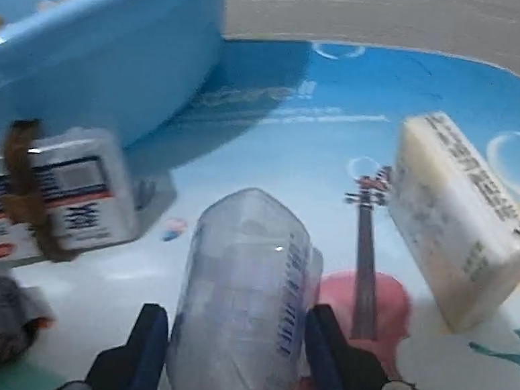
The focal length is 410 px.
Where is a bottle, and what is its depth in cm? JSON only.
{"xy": [239, 321], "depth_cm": 10.6}
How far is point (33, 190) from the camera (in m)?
0.135
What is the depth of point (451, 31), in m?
0.652
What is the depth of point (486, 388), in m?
0.111
